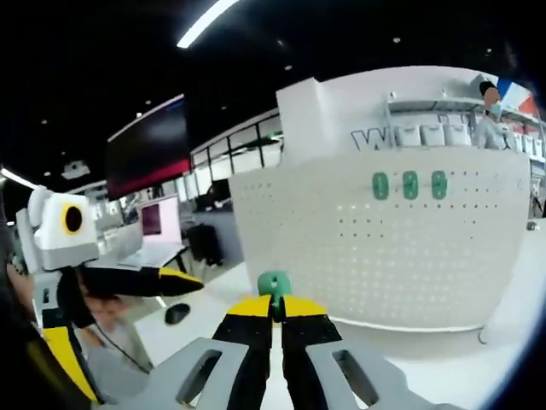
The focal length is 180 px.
What distance is the spot at [144, 271] from the camera at, in millimeters? Answer in JSON.
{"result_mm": 136}

Range to the spot at [302, 324], in millimeters? Answer in JSON.
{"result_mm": 72}

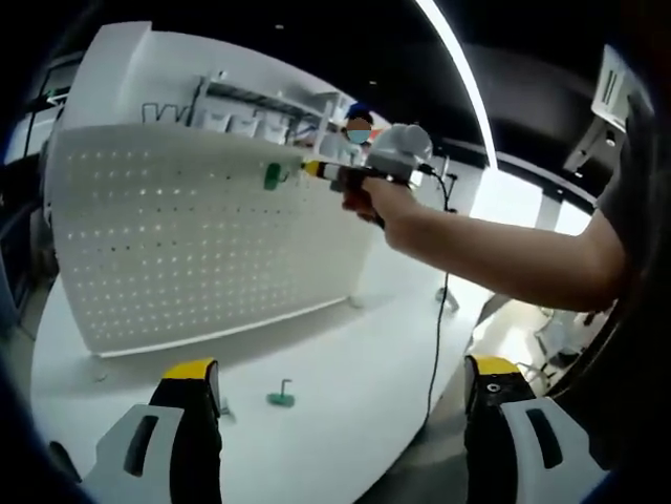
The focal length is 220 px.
What distance is the spot at [282, 387] from the camera at, in millimeters? Answer in JSON.
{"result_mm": 299}

Range to the spot at [361, 380], in millimeters? Answer in JSON.
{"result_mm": 388}

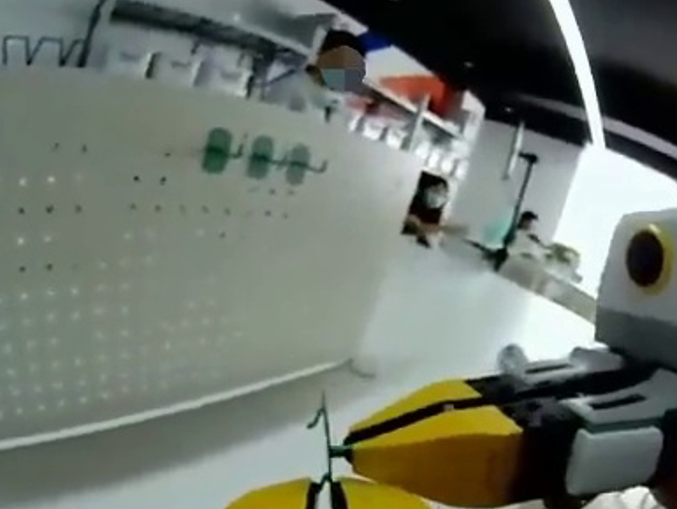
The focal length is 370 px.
What distance is the spot at [199, 46] from the camera at, in millimeters? Answer in JSON.
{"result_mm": 2378}

Range to the spot at [480, 356], in millimeters? Answer in JSON.
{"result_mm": 822}

